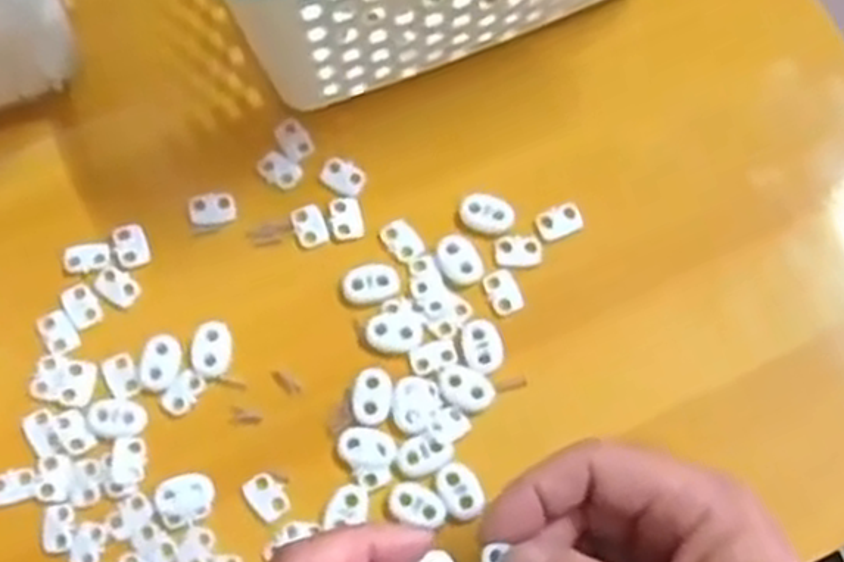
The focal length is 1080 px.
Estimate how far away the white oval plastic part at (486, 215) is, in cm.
44.5
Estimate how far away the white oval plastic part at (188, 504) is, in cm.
41.1
